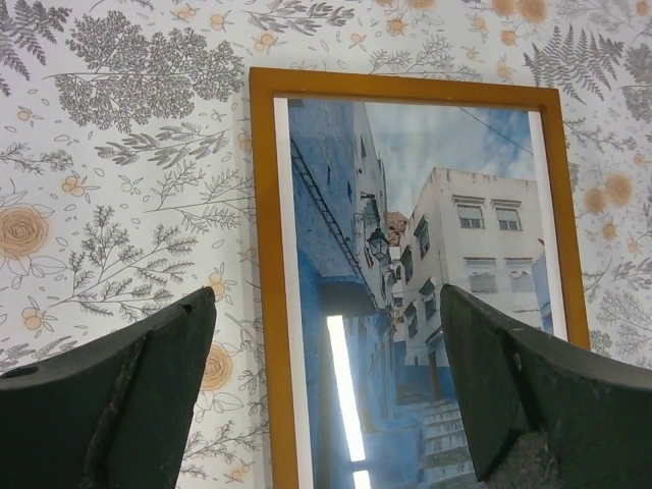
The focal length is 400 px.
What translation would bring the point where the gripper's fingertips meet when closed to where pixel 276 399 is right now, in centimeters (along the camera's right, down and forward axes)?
(-4.4, 10.9, 18.2)

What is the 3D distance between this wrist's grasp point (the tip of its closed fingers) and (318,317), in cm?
21.5

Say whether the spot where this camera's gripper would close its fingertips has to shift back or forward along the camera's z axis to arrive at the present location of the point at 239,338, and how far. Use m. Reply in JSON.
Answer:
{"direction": "forward", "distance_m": 0.194}

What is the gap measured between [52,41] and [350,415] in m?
0.408

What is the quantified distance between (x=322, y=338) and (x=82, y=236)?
217mm

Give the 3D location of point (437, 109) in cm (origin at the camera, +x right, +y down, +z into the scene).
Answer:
(11.0, -14.2, 41.4)

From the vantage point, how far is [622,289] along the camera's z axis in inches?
18.03

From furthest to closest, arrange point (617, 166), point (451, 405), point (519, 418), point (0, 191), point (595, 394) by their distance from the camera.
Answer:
point (617, 166), point (451, 405), point (0, 191), point (519, 418), point (595, 394)

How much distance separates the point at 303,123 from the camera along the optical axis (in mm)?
372

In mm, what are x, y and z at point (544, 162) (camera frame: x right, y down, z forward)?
(236, -93, 441)

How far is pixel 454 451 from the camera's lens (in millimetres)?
381

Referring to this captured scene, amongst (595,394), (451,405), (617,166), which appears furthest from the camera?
(617,166)

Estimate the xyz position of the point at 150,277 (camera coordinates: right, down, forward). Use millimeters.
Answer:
(-150, 26, 329)

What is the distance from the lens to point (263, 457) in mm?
339

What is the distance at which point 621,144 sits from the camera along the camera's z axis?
1.572 feet

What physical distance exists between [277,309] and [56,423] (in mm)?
280

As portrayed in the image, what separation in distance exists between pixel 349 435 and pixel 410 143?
28.5 cm

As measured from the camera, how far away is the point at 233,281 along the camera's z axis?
0.346 meters

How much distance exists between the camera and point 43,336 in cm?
30.5

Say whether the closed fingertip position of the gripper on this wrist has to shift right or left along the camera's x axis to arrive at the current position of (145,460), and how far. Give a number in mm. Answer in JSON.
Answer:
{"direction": "left", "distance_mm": 43}

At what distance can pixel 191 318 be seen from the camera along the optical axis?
123 millimetres

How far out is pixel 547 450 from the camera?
3.04 inches

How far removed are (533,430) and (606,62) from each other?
565mm

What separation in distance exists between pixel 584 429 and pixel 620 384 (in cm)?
1.1

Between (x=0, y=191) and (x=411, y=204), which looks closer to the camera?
(x=0, y=191)

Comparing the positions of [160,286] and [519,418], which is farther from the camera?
[160,286]
